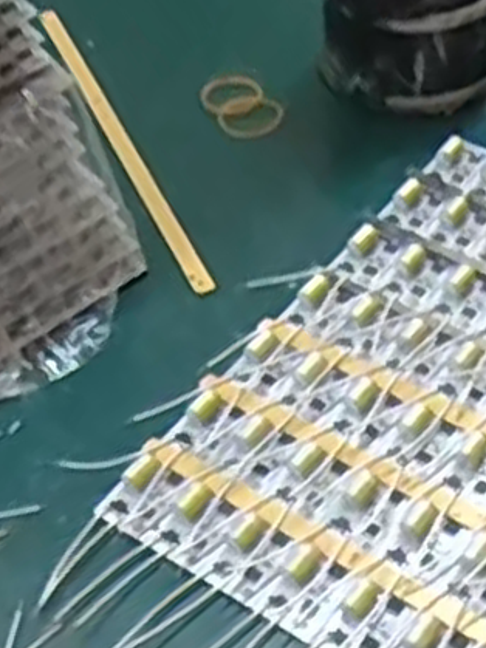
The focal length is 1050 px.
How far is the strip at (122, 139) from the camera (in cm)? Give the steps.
Edges: (43, 12), (208, 293)
Physical size ~ 15.0 cm
Apparent size = sqrt((208 - 43)**2 + (293 - 12)**2) = 326 px
Depth = focal length * physical size / apparent size = 1050 * 15.0 / 326 = 48.3 cm
